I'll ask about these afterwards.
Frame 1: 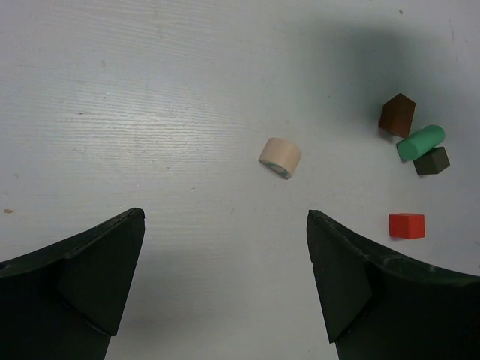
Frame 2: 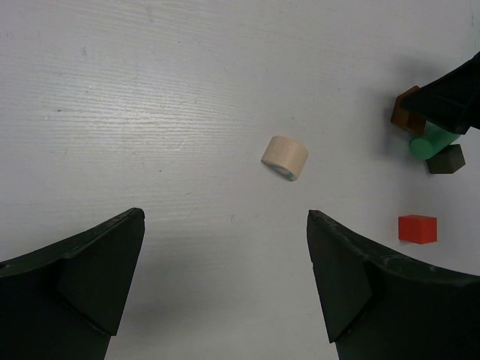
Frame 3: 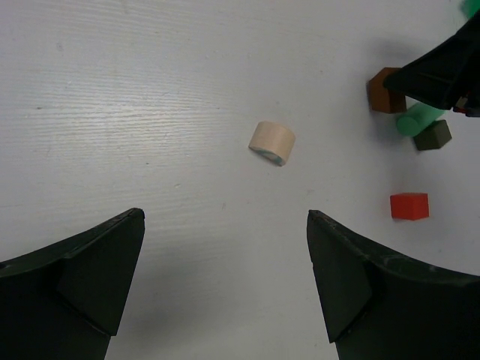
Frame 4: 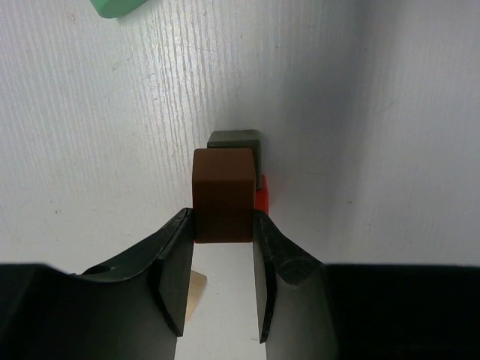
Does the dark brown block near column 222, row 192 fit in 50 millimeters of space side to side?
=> Yes
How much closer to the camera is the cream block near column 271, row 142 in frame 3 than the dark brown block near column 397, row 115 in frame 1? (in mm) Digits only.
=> 90
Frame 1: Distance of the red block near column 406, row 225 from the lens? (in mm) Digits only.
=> 370
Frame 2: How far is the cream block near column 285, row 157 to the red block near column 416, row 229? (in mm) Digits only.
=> 196
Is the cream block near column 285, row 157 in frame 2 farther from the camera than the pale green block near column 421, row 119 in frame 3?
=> No
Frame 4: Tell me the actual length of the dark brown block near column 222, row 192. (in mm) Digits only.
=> 48
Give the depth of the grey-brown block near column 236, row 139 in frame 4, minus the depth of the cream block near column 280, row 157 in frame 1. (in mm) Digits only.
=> -155
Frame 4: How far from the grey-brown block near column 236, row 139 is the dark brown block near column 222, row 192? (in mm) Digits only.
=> 35
